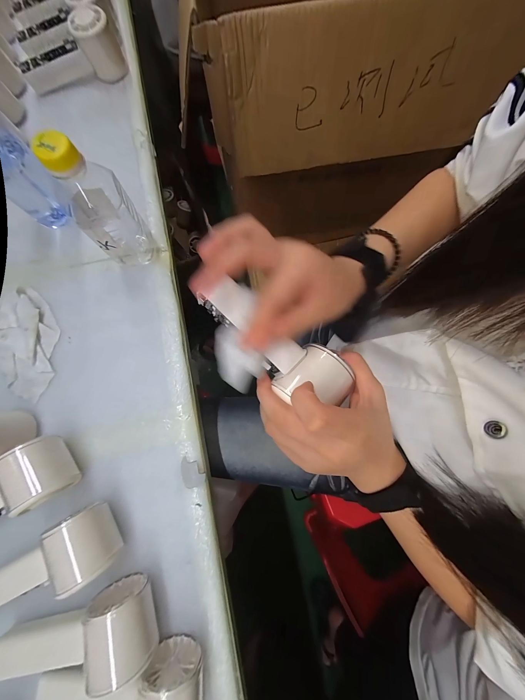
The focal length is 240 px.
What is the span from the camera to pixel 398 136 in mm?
417

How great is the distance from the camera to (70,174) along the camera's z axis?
0.210 meters

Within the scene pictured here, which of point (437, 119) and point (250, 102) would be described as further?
point (437, 119)

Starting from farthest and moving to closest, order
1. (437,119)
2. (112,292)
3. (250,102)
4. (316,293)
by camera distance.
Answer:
1. (437,119)
2. (250,102)
3. (112,292)
4. (316,293)

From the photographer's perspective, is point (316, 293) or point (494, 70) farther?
point (494, 70)

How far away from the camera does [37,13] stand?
0.400 m

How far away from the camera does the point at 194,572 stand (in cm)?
26.1

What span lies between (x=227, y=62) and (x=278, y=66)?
2.78 inches

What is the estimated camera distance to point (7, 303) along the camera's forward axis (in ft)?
1.018

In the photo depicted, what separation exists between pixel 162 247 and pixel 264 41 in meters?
0.294

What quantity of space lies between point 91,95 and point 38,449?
536 millimetres

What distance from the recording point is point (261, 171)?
0.444 metres

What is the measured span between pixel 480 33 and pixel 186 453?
692 mm

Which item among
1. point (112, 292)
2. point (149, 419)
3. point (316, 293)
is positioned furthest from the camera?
point (112, 292)

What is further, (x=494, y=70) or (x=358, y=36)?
(x=494, y=70)

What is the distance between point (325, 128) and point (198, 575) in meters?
0.648

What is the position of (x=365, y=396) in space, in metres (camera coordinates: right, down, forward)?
(0.079, 0.035, 0.183)

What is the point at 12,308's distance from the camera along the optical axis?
12.12 inches

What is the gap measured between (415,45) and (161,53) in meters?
0.842

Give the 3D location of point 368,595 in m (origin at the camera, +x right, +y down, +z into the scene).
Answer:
(0.248, 0.572, 0.561)

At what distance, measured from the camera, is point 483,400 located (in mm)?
159

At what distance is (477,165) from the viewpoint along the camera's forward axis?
0.613 feet

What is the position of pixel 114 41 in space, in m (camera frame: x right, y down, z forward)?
(-0.228, -0.477, 0.371)
